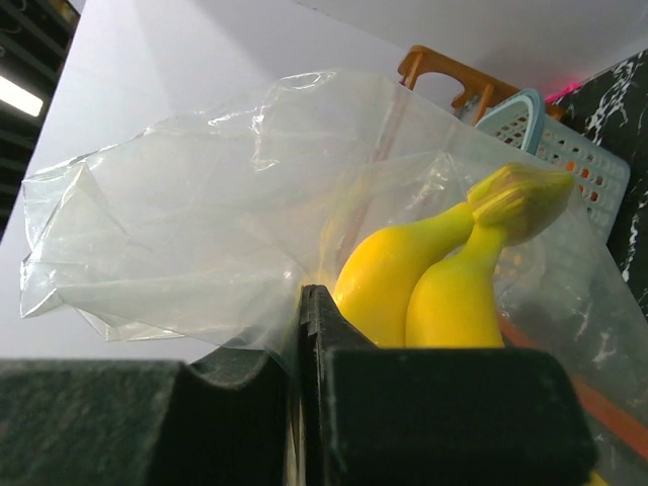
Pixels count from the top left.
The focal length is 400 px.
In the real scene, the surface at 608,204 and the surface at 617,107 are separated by 19.6 centimeters, point to point.
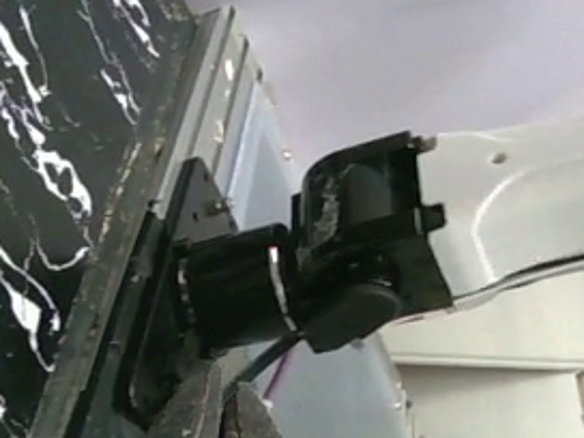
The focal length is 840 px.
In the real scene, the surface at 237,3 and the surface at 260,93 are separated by 7.7 centimeters, point to point.
